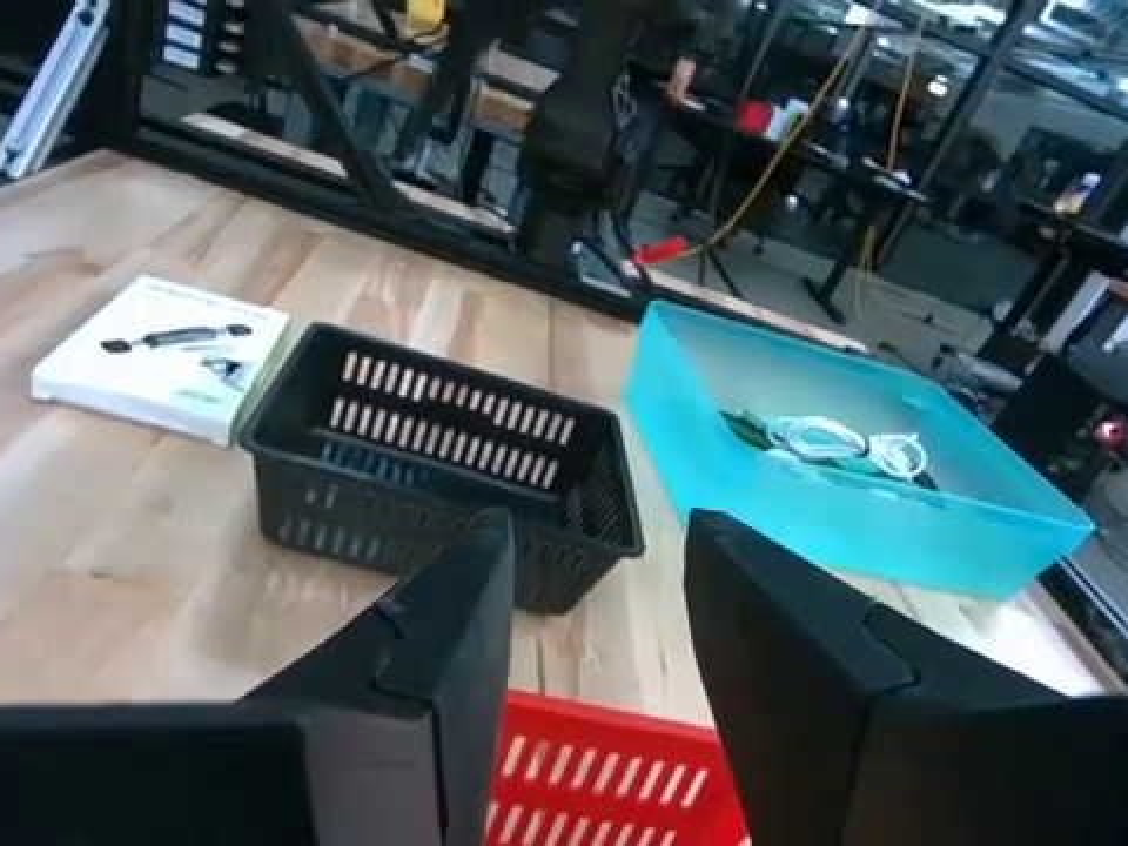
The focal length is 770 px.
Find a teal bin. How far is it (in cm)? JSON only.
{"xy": [971, 536], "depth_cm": 43.3}
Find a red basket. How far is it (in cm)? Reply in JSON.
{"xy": [609, 776], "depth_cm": 22.1}
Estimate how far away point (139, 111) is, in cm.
60.4
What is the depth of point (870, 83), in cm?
407.2
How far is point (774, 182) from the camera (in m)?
4.35
